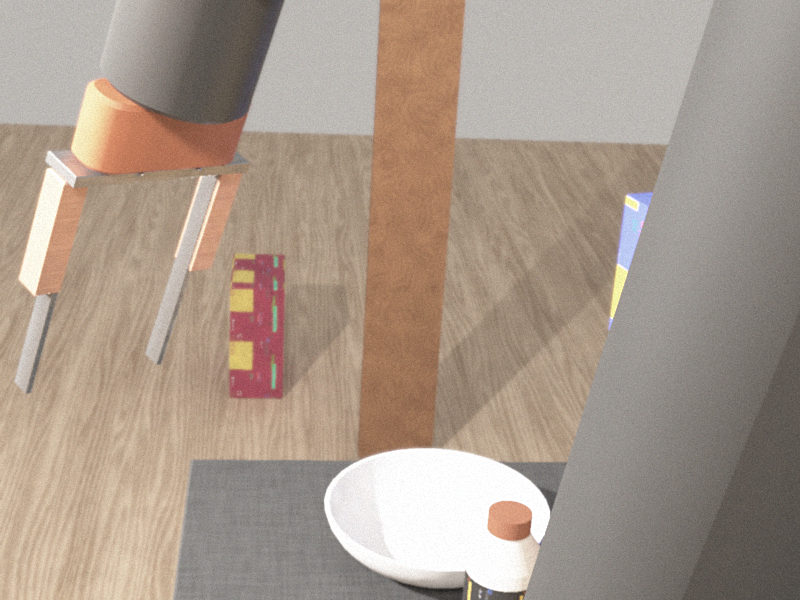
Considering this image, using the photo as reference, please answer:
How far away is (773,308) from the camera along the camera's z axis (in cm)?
28.1

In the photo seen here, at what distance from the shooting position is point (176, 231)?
4.245 metres

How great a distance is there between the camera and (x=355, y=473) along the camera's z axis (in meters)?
1.041

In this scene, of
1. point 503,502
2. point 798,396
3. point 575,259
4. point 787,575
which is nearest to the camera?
point 798,396

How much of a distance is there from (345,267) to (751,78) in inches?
148.71

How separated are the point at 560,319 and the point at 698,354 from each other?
11.447ft

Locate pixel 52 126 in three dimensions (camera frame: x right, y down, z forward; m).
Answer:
(-1.402, -0.700, 5.265)

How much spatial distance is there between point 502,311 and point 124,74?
3.250 meters

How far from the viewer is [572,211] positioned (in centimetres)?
465.2

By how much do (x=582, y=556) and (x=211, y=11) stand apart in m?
0.308

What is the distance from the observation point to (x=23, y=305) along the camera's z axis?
364.3cm

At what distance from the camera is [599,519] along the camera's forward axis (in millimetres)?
334

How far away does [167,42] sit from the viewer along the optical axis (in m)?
0.557

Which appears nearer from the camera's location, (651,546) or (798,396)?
(798,396)

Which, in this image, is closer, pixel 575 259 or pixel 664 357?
pixel 664 357

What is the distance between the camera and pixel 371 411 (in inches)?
115.20

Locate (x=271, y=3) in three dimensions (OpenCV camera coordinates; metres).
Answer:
(-0.056, -0.128, 0.564)
